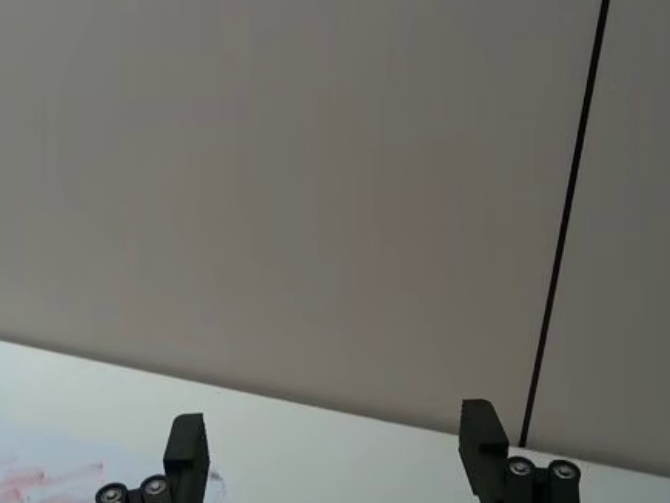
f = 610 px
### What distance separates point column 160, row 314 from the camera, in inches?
Approx. 20.2 inches

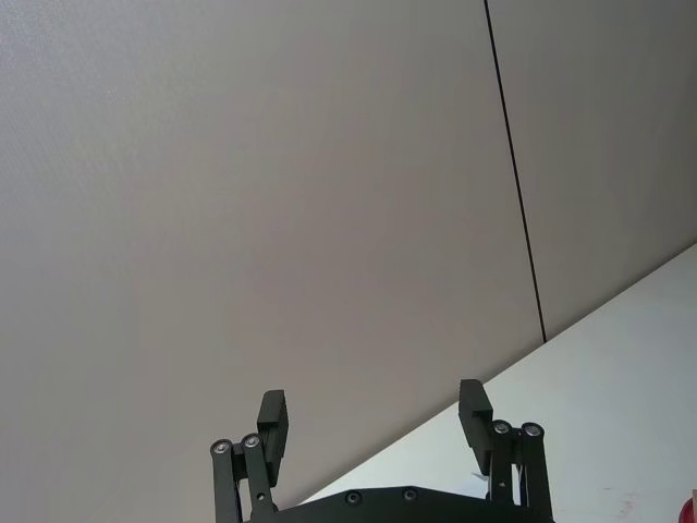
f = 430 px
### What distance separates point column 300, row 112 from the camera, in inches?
Approx. 14.1 inches

